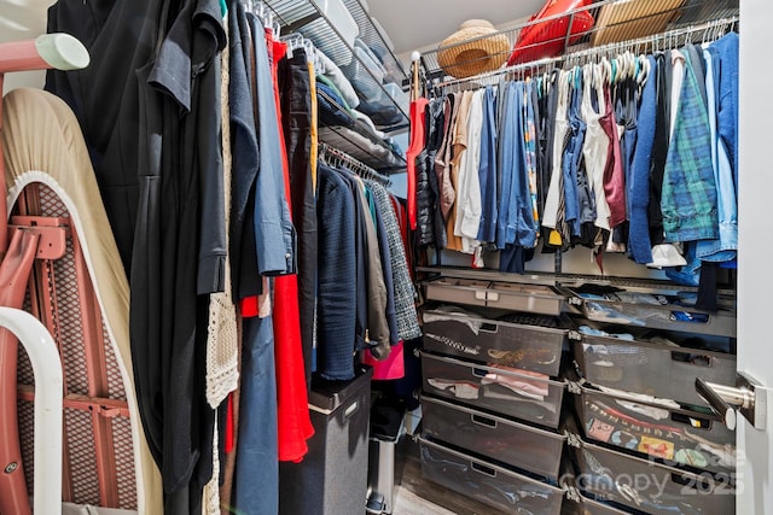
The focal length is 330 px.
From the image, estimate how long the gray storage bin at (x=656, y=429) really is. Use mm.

554 millimetres

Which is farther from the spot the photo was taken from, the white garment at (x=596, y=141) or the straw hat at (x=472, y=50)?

the straw hat

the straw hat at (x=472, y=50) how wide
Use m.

0.337 metres

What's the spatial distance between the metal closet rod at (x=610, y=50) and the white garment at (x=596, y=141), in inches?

17.9 inches

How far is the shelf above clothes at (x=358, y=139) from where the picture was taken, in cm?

133.7 centimetres

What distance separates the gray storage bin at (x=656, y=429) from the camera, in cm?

109.4 centimetres

